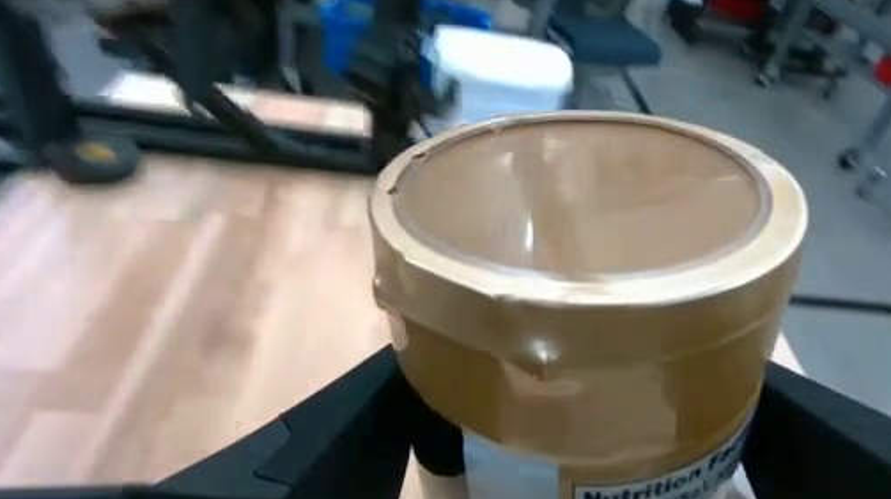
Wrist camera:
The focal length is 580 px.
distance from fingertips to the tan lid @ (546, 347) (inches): 1.9
